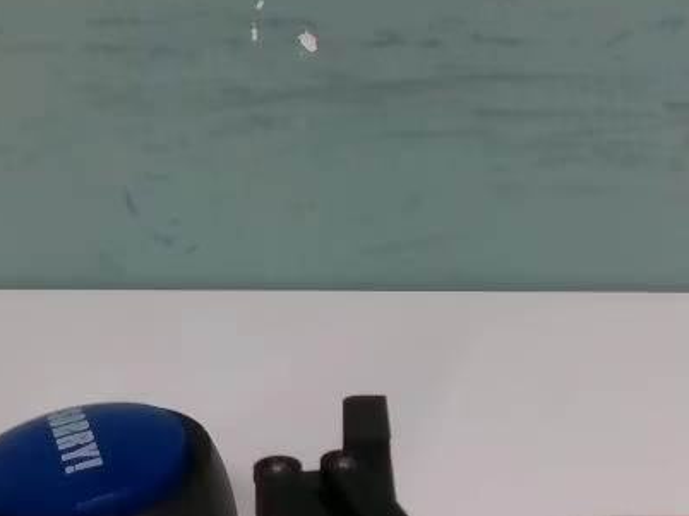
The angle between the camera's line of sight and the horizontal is 19°.
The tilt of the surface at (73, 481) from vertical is 74°.
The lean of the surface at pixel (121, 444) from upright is 74°.
